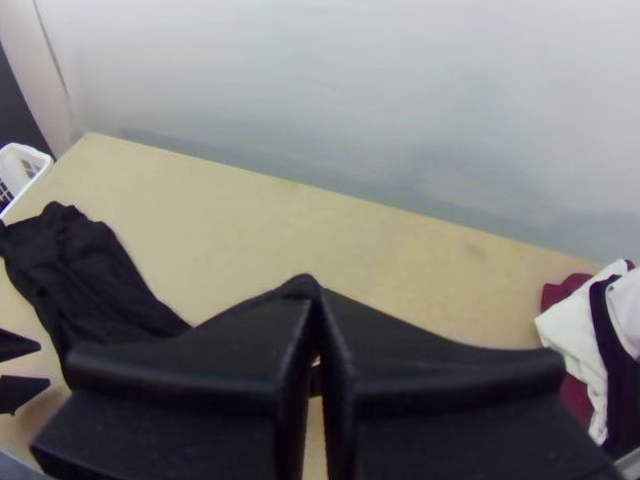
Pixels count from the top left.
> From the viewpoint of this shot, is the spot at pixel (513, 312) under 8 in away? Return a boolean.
false
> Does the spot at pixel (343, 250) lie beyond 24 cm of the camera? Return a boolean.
true
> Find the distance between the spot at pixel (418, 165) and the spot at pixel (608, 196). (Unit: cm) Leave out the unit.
36.3
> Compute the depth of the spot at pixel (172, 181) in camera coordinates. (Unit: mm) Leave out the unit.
593
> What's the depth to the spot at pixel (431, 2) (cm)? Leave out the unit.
37.7
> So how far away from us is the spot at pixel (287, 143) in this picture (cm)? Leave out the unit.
69.2
